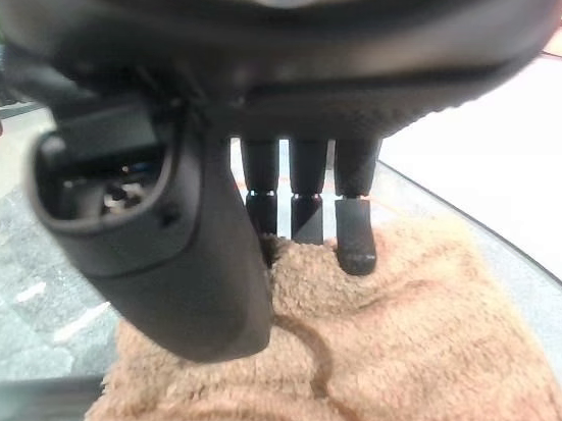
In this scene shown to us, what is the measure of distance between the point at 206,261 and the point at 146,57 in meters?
0.039

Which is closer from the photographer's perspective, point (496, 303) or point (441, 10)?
point (441, 10)

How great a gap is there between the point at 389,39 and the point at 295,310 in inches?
3.99

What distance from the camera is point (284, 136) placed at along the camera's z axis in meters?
0.068

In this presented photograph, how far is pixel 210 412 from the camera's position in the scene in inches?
4.13

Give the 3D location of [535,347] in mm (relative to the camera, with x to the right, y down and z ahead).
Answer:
(99, 53, 118)

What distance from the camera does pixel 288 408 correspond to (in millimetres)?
106

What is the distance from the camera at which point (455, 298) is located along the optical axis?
0.127 metres

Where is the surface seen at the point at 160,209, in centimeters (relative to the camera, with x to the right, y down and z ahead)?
(-2.1, 0.0, 5.4)

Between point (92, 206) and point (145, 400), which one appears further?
point (145, 400)

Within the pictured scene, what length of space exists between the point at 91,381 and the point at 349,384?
10.1 centimetres

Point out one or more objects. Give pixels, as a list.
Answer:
- tan cloth [404,358]

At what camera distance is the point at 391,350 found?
0.372 feet

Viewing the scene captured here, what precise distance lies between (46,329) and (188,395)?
0.374 feet

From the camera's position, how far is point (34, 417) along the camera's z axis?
117 mm

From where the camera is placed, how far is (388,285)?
0.425 feet

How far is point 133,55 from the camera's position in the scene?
4.8 cm

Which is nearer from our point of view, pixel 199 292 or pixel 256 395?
pixel 199 292
